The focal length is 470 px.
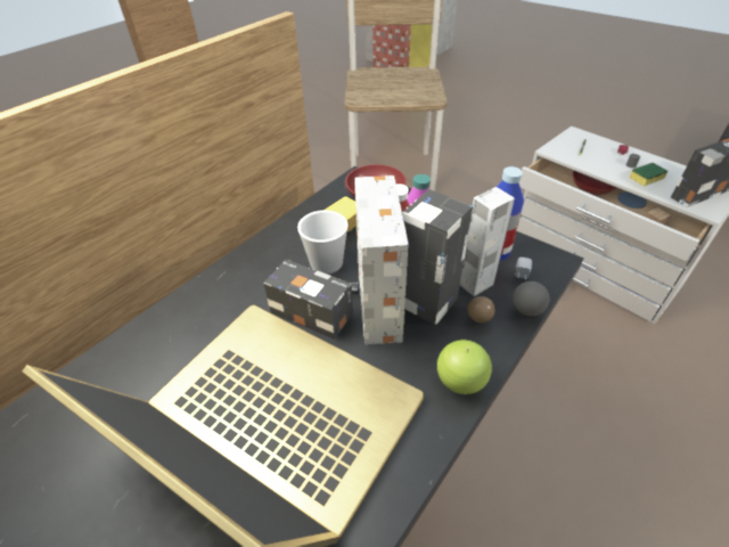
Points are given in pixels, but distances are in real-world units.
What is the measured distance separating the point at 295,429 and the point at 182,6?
2.480 metres

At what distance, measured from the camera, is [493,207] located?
0.684 meters

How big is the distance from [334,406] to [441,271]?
245 millimetres

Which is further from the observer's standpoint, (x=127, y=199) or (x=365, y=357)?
(x=127, y=199)

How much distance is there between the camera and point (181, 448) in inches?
20.20

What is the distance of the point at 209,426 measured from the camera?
0.634 meters

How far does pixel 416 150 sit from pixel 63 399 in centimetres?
235.0

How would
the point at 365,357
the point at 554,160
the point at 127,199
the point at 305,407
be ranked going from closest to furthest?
1. the point at 305,407
2. the point at 365,357
3. the point at 127,199
4. the point at 554,160

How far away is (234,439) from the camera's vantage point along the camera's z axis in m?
0.621

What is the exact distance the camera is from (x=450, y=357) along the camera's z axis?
646 millimetres

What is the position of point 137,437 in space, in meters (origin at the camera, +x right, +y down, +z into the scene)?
(-0.223, 0.161, 0.459)

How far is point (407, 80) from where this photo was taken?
2.148 meters

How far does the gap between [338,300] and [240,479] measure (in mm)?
286

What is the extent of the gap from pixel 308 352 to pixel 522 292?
354mm

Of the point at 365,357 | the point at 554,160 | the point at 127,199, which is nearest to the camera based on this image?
the point at 365,357

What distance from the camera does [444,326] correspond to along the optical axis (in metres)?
0.767

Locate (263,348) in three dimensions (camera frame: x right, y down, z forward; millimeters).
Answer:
(-157, 116, 728)

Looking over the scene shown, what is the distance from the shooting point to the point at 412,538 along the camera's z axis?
3.944 ft

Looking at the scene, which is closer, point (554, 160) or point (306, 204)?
point (306, 204)

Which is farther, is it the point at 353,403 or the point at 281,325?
the point at 281,325

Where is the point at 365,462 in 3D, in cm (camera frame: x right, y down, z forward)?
(0.1, 24.0, 59.6)

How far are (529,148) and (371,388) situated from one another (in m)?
2.277

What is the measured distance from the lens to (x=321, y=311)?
2.351ft
